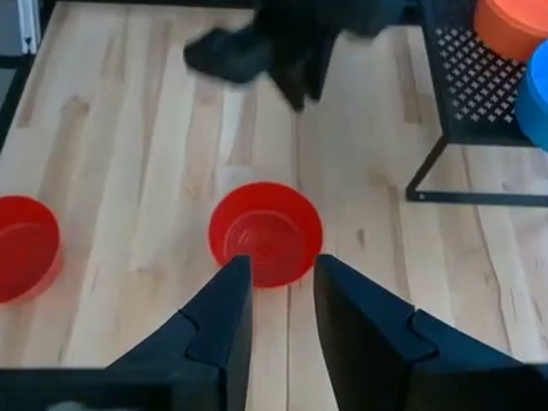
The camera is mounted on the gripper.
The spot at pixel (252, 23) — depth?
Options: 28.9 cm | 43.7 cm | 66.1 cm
28.9 cm
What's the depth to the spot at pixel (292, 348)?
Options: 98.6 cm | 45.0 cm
45.0 cm
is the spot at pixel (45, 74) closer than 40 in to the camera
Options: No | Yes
Yes
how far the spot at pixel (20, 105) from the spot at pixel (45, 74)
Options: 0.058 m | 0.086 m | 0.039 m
0.058 m
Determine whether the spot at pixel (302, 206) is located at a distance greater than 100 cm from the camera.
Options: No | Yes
No
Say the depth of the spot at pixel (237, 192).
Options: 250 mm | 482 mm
482 mm
